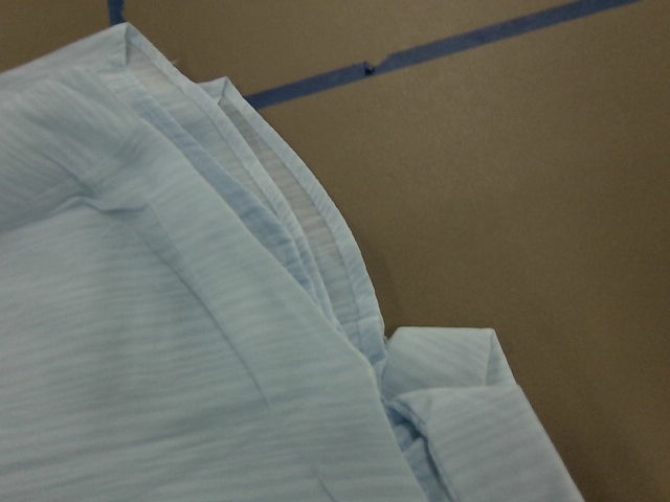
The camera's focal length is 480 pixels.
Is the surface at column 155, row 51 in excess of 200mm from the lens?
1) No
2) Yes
2) Yes
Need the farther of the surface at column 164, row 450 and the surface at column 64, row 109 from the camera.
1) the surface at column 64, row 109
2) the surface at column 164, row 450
1) the surface at column 64, row 109
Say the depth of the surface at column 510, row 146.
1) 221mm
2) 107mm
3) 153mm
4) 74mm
1) 221mm
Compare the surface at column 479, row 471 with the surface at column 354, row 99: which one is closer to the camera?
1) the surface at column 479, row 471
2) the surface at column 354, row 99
1) the surface at column 479, row 471
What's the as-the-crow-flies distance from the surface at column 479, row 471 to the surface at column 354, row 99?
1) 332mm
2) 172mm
2) 172mm
